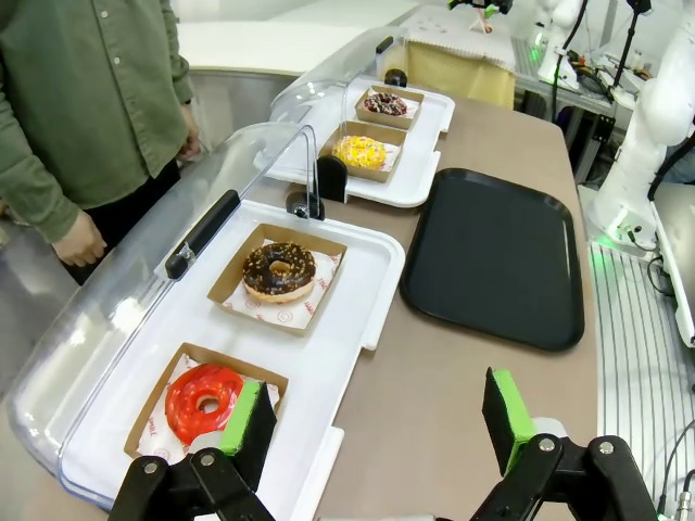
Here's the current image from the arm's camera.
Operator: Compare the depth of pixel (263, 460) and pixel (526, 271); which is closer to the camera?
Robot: pixel (263, 460)
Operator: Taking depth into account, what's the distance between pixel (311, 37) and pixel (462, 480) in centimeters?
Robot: 142.6
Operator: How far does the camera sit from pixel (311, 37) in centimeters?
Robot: 127.4
